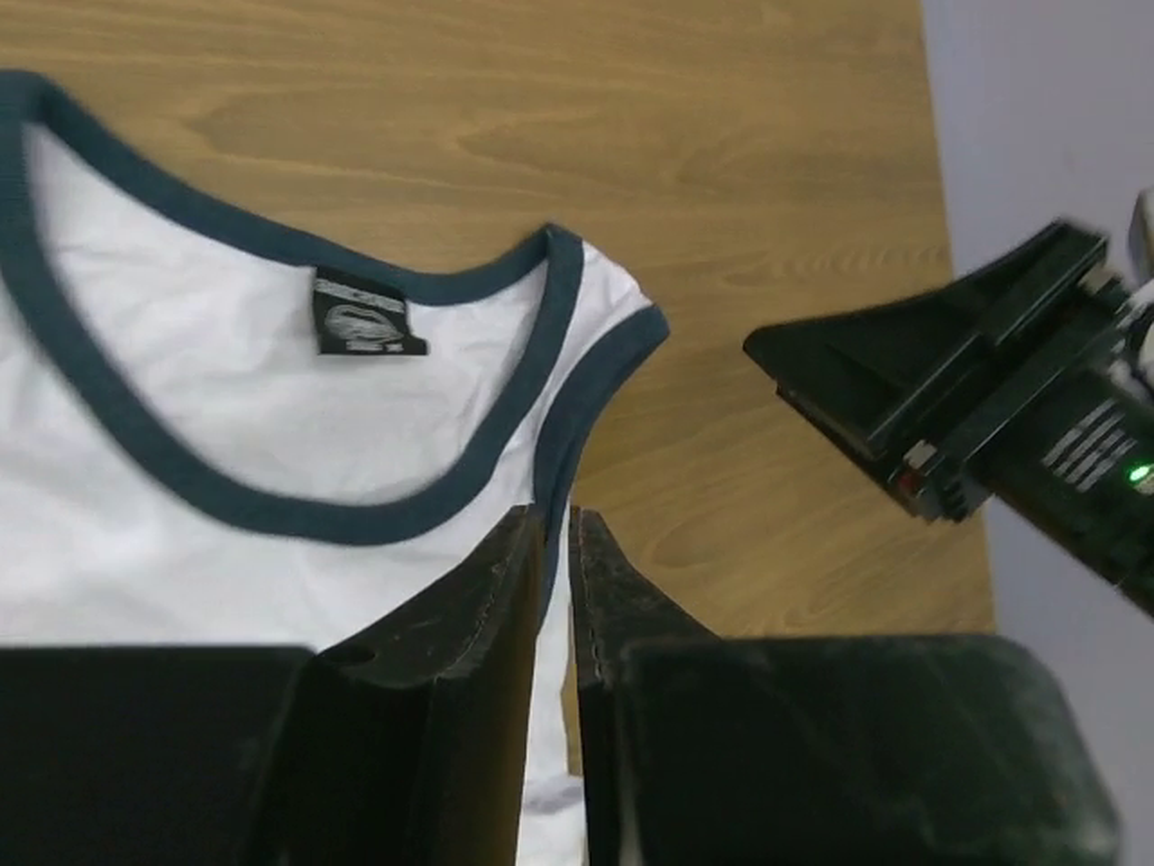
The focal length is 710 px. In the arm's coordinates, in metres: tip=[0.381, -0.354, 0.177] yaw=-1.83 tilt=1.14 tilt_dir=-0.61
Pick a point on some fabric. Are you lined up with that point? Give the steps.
Fabric: at (213, 482)
Where the gripper would land, going straight down: (334, 527)
Gap right in the image ≈ -0.042 m
Gap up in the image ≈ 0.016 m
Image right, in the arm's axes = (cos(yaw), sin(yaw)) = (cos(-1.83), sin(-1.83)) = (-0.256, -0.967)
Image up, in the arm's axes = (-sin(yaw), cos(yaw)) = (0.967, -0.256)
Move = gap right × image right + gap up × image up = -0.042 × (-0.256, -0.967) + 0.016 × (0.967, -0.256) = (0.026, 0.037) m
New position = tip + move = (0.381, -0.354) + (0.026, 0.037) = (0.407, -0.317) m
Distance to move = √(0.026² + 0.037²) = 0.045 m
Lined up (within 0.02 m)? 0.045 ≥ 0.02, so no
